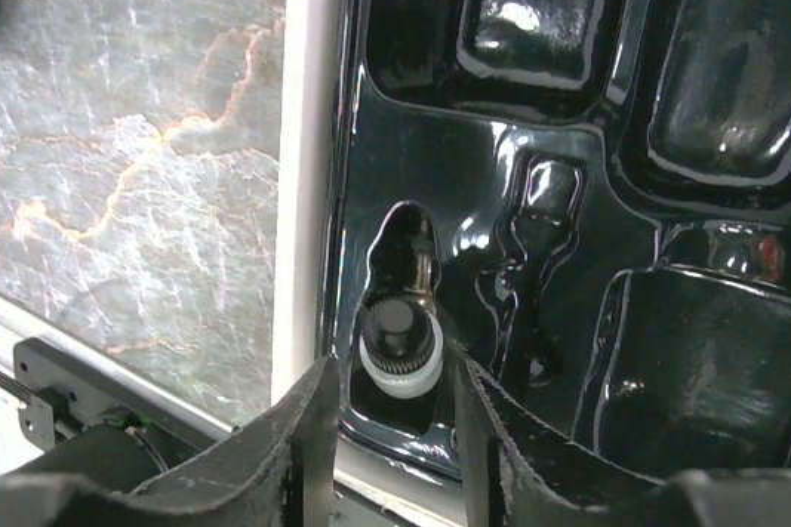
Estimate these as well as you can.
<question>A vertical line starts at the photo's centre and slides sideways. To cross the tray at (x=704, y=98) before reaching a side edge, which way should it slide, right or left?</question>
<answer>Right</answer>
<question>Turning the camera which way, right or left, would succeed in moving the tray at (x=704, y=98) toward the centre of the frame?</question>
<answer>Right</answer>
